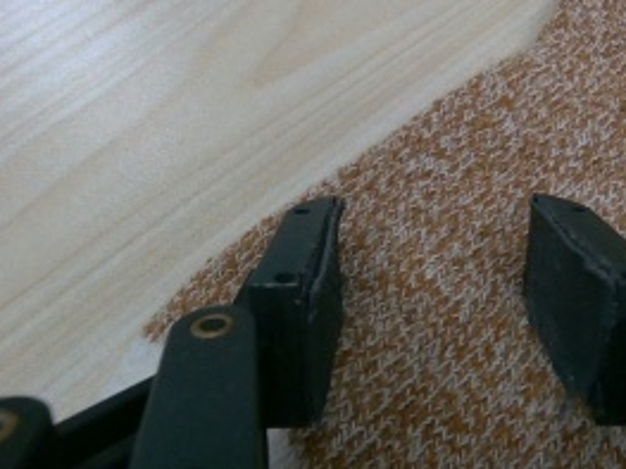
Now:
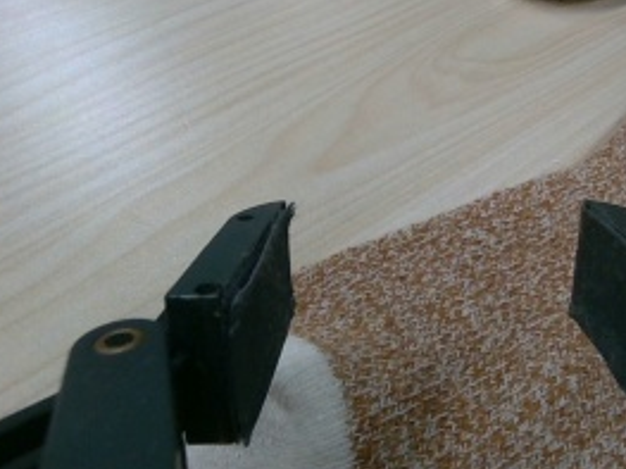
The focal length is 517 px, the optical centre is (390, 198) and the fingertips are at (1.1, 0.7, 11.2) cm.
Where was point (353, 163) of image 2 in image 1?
[300, 68]
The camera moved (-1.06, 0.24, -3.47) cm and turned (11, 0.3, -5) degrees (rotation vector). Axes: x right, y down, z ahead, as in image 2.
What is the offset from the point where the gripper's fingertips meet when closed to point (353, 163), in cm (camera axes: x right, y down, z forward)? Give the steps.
In image 1: (300, 68)
Lens distortion: small
Corrected for the turn = (300, 68) rotated by (-11, -0.3, 5) degrees = (307, 163)
Disparity in x = 307 - 353 = -46 px
Pixels from centre = 307 - 390 = -83 px
Depth = (focal length * move right - pixels from centre * move ahead) / disparity = (517 * (-1.06) - (-83) * (-3.47)) / (-46) = (-548.02 - 288.01) / (-46) = -836.03 / (-46) = 18.2 cm
Right of the camera = (x - centre x) * depth / focal length = (353 - 390) * 18.2 / 517 = -1.3 cm
Down from the camera = (y - centre y) * depth / focal length = (163 - 198) * 18.2 / 517 = -1.2 cm
Offset = (right, down, depth) - fingertips = (-1.3, -1.2, 18.2) - (1.1, 0.7, 11.2) = (-2.4, -1.9, 7.0) cm
Between the fingers? no
